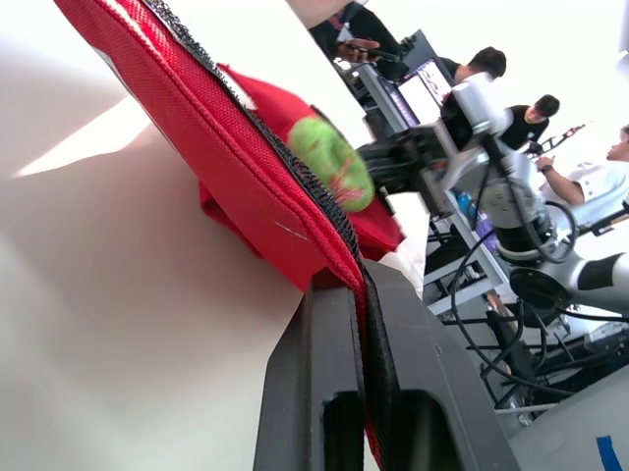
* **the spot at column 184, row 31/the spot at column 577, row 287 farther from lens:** spot at column 577, row 287
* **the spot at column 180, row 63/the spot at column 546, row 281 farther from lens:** spot at column 546, row 281
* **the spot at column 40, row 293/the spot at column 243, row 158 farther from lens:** spot at column 40, row 293
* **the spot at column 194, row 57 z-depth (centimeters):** 7.6
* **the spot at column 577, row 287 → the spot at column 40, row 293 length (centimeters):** 47.2
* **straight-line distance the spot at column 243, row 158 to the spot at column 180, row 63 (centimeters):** 2.3
